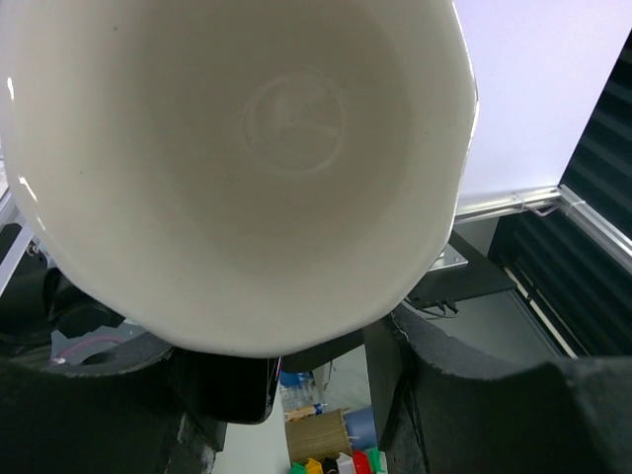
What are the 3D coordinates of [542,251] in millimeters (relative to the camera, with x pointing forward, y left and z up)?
(3167, -1828, -94)

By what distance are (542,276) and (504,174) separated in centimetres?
284.3

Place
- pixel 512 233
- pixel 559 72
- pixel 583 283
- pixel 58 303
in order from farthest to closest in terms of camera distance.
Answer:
pixel 512 233
pixel 583 283
pixel 559 72
pixel 58 303

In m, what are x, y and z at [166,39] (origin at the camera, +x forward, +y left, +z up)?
(0.080, 0.033, 0.042)

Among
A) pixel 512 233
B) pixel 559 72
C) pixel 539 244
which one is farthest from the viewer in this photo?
pixel 512 233

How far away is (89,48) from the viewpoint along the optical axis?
0.074m

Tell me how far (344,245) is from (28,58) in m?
0.068

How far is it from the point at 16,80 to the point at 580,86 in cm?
86.5

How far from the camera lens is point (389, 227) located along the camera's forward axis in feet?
0.243

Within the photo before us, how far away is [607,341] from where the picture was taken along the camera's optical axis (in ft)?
8.226

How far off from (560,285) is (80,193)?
3485 millimetres

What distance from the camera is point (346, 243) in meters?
0.080

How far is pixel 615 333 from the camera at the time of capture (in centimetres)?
242.4

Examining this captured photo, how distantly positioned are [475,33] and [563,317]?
3.056 metres

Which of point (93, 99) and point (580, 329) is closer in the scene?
point (93, 99)

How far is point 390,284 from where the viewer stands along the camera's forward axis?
0.072m

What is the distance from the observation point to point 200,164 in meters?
0.091

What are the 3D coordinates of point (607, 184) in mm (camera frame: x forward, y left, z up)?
(2178, -1635, 320)

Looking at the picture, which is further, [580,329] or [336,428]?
[580,329]

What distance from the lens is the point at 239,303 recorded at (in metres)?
0.079

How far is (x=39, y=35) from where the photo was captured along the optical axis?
69 mm

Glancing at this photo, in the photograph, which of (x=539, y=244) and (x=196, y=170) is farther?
(x=539, y=244)

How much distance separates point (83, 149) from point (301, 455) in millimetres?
2623
